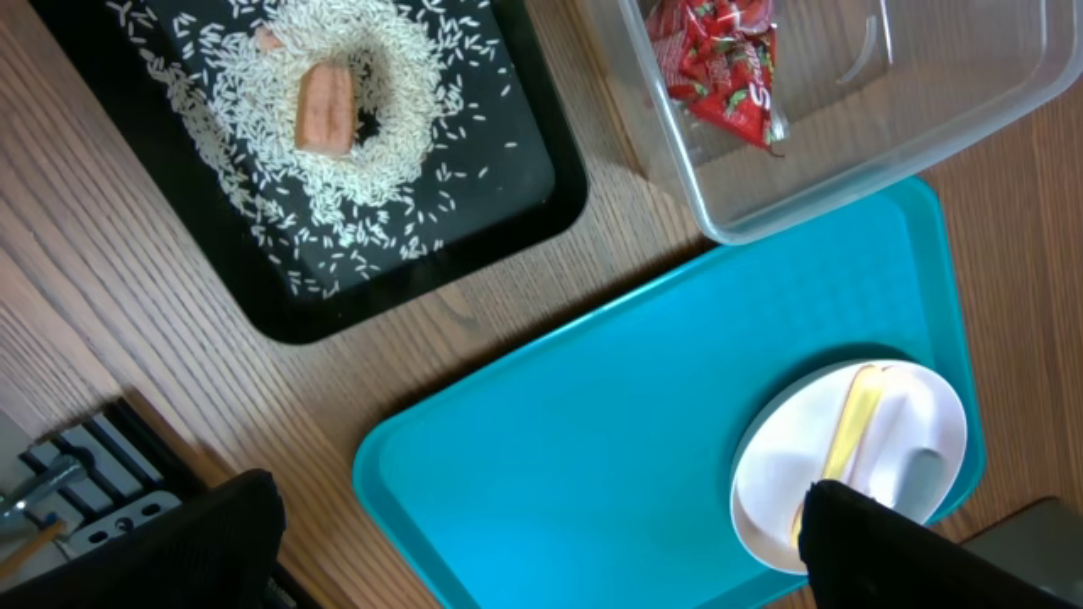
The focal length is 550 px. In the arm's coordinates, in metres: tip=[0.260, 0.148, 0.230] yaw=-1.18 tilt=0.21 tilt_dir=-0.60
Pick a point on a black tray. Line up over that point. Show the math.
Black tray: at (494, 227)
Spot straight below the gripper: (472, 228)
Offset right in the image ≈ 0.013 m
Offset up in the image ≈ 0.001 m
Image right, in the arm's axes = (cos(yaw), sin(yaw)) = (cos(-1.18), sin(-1.18)) = (0.381, -0.925)
Image up, in the arm's axes = (-sin(yaw), cos(yaw)) = (0.925, 0.381)
Move = offset right × image right + offset up × image up = 0.013 × (0.381, -0.925) + 0.001 × (0.925, 0.381) = (0.006, -0.012) m
Target = tip + move = (0.260, 0.148) + (0.006, -0.012) = (0.266, 0.136) m
Distance to move = √(0.006² + (-0.012)²) = 0.013 m
Lined up before the move (within 0.02 m)? 0.013 < 0.02, so yes
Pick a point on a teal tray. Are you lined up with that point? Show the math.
Teal tray: at (544, 481)
Spot straight below the gripper: (472, 228)
Offset right in the image ≈ 0.043 m
Offset up in the image ≈ -0.179 m
Image right, in the arm's axes = (cos(yaw), sin(yaw)) = (cos(-1.18), sin(-1.18)) = (0.381, -0.925)
Image up, in the arm's axes = (-sin(yaw), cos(yaw)) = (0.925, 0.381)
Move = offset right × image right + offset up × image up = 0.043 × (0.381, -0.925) + (-0.179) × (0.925, 0.381) = (-0.149, -0.108) m
Target = tip + move = (0.260, 0.148) + (-0.149, -0.108) = (0.111, 0.040) m
Distance to move = √((-0.149)² + (-0.108)²) = 0.184 m
Lined up (within 0.02 m)? 0.184 ≥ 0.02, so no
